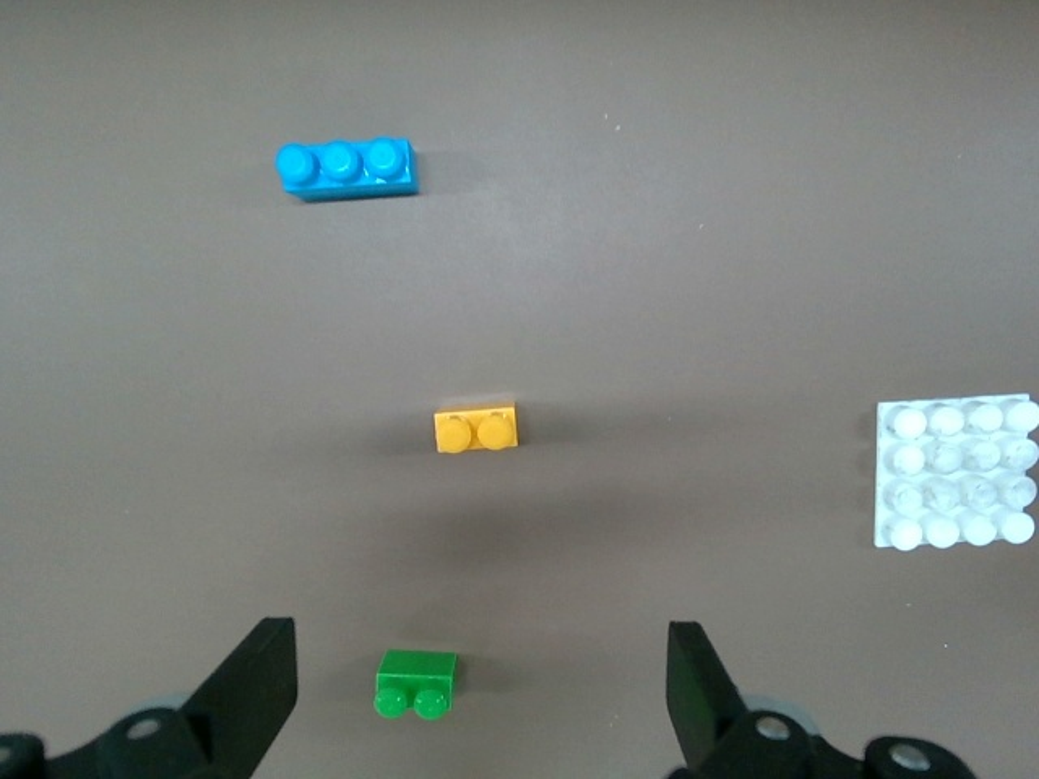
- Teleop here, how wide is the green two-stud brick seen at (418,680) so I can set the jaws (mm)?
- 65 millimetres
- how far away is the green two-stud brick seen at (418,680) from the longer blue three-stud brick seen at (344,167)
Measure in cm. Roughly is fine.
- 40 centimetres
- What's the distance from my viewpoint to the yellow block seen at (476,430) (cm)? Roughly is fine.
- 49 centimetres
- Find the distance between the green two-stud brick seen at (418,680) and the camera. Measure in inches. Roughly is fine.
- 20 inches
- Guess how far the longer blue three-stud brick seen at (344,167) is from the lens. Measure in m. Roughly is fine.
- 0.44 metres
